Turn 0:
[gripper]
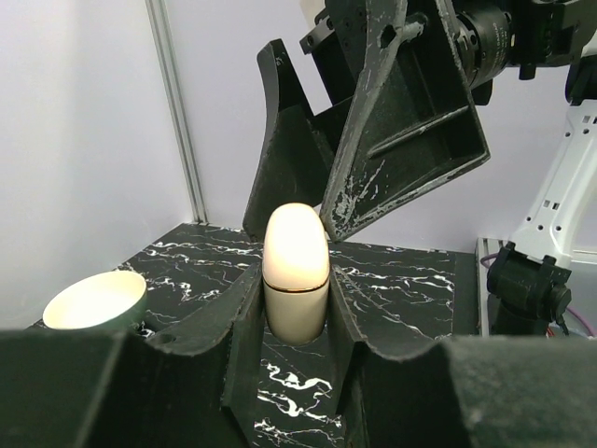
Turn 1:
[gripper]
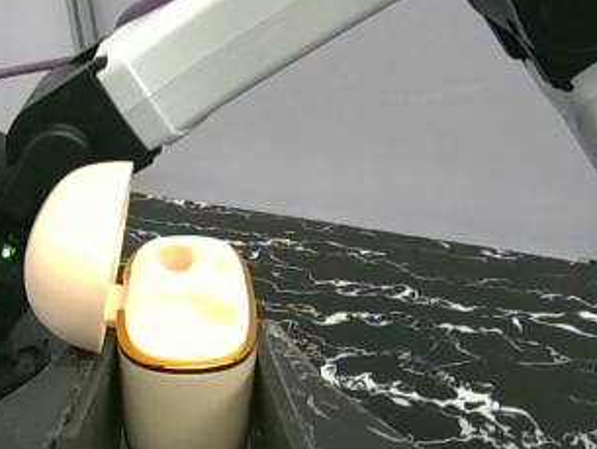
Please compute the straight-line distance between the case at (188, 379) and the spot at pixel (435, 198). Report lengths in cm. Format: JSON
{"estimate_cm": 82.3}
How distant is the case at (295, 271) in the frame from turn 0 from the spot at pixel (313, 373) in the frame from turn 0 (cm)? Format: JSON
{"estimate_cm": 43.6}
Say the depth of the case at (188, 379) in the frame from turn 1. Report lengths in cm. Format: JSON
{"estimate_cm": 11.0}
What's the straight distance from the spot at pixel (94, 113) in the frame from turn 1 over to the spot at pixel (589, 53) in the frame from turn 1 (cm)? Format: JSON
{"estimate_cm": 23.0}
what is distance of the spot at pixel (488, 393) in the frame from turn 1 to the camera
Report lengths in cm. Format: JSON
{"estimate_cm": 62.6}
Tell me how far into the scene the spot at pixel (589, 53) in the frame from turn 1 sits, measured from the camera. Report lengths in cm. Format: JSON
{"estimate_cm": 36.5}
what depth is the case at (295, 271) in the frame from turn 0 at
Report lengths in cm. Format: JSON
{"estimate_cm": 11.4}
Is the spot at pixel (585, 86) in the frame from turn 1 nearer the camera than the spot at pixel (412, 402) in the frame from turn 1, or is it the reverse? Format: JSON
{"estimate": "spot at pixel (585, 86) in the frame from turn 1"}
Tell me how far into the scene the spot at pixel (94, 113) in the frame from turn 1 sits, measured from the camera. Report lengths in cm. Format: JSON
{"estimate_cm": 36.1}
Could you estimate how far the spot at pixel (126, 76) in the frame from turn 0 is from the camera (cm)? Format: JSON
{"estimate_cm": 79.2}
